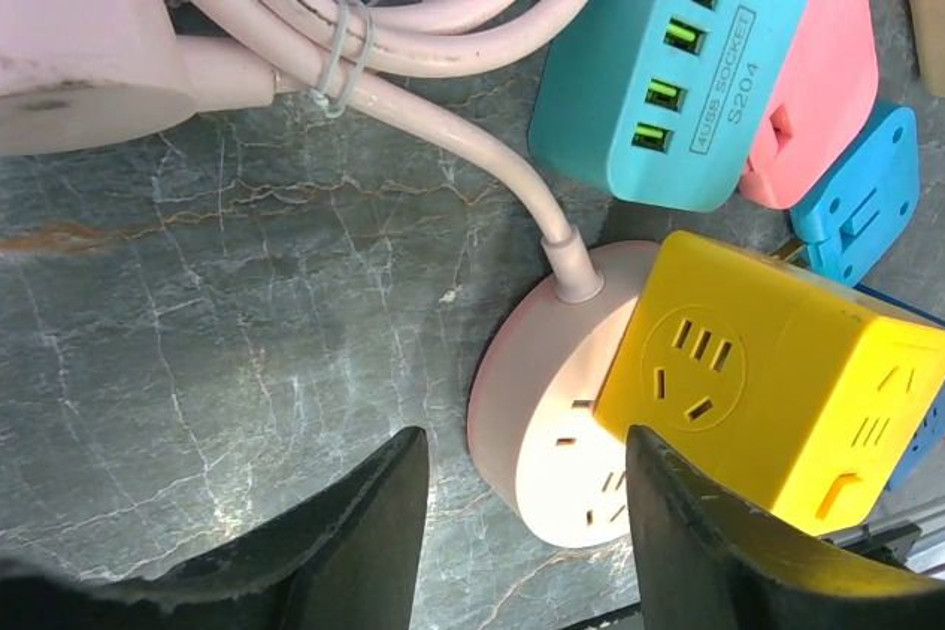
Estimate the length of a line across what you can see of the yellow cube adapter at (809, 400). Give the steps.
Real size ≈ 8.0 cm
Endpoints: (630, 321), (908, 444)
Size in the image = sqrt((908 - 630)^2 + (444 - 321)^2) = 304 px
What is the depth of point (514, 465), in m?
0.179
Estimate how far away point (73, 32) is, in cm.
8.0
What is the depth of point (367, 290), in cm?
15.9
